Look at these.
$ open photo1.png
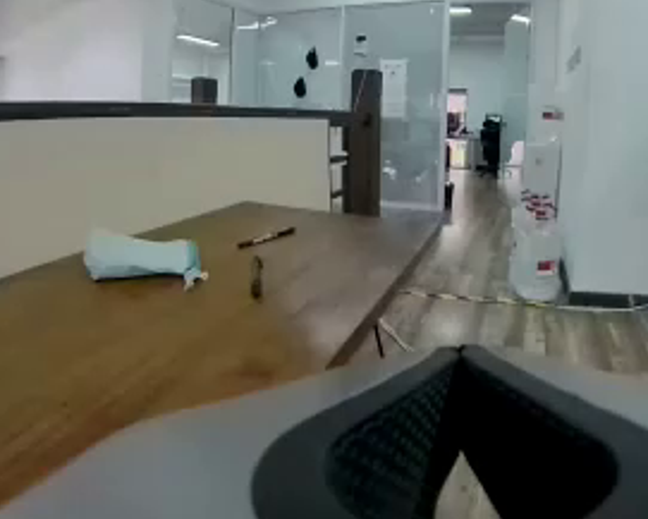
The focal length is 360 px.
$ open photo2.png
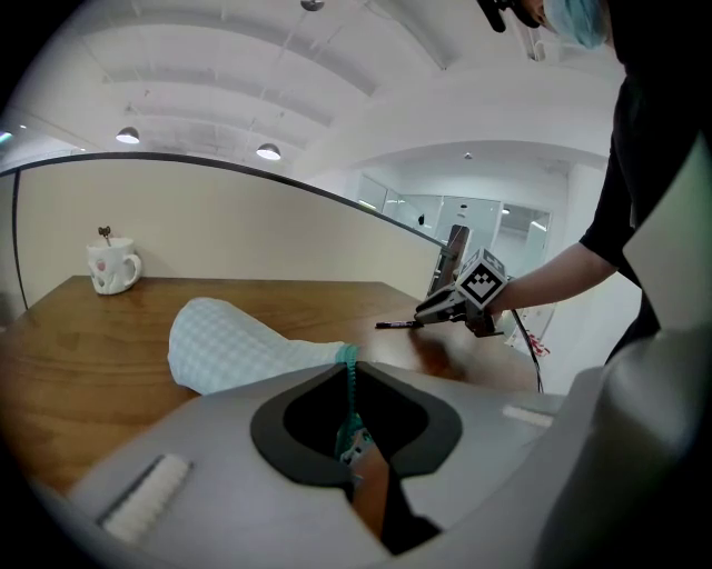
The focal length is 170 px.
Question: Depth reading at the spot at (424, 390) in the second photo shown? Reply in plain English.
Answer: I'd say 0.07 metres.

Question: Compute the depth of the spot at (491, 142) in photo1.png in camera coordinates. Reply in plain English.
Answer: That's 3.87 metres.

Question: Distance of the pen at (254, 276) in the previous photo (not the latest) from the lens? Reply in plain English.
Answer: That's 0.61 metres.

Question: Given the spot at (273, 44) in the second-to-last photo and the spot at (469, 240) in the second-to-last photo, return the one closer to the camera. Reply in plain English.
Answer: The spot at (469, 240) in the second-to-last photo, it seems.

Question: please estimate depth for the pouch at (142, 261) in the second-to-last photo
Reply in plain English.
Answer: The pouch at (142, 261) in the second-to-last photo sits about 0.62 metres away.

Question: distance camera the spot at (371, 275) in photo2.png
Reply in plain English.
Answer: About 0.67 metres from the camera.

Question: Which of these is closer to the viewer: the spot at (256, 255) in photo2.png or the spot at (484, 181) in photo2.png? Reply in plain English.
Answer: Going with the spot at (256, 255) in photo2.png.

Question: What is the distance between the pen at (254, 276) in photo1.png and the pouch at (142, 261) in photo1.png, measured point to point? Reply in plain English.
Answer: Approximately 0.19 metres.

